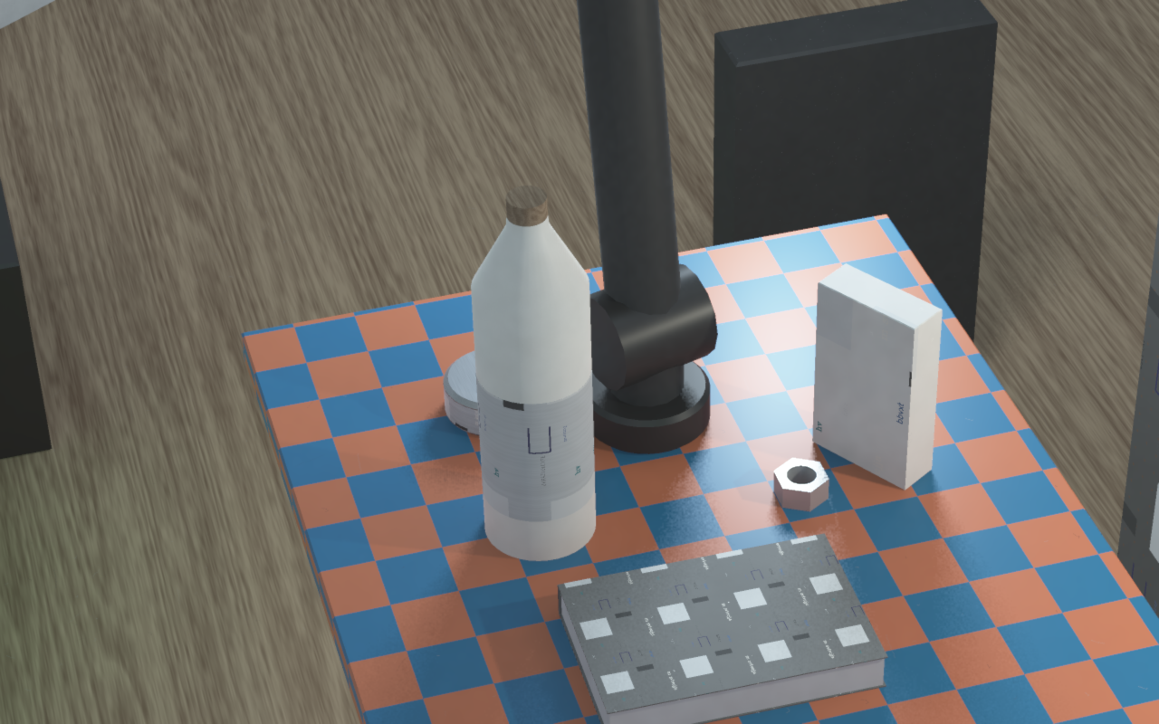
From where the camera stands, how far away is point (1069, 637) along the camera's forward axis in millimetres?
2101

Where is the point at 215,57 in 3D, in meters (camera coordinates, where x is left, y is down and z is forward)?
(0.598, -0.500, 4.607)

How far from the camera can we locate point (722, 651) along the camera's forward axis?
2.06 m

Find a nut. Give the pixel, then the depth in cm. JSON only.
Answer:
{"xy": [800, 484], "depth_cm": 225.1}

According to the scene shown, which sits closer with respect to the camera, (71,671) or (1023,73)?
(71,671)

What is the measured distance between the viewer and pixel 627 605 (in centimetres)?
209.6

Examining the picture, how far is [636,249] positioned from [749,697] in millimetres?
378

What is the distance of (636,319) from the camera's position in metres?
2.22

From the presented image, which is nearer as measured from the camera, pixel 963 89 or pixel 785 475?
pixel 785 475

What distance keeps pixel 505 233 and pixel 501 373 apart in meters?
0.11

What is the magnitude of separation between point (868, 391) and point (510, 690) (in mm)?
384

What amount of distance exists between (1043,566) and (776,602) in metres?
0.22

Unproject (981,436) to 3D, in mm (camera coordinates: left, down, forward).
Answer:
(-329, 61, 2295)

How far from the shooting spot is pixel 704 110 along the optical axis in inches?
174.79

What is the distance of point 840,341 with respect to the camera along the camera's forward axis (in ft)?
7.26

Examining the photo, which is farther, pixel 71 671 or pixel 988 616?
pixel 71 671

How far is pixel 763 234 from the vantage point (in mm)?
3602

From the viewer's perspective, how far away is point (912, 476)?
2241mm

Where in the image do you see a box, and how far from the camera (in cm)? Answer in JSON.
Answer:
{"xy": [876, 375], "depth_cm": 220.1}
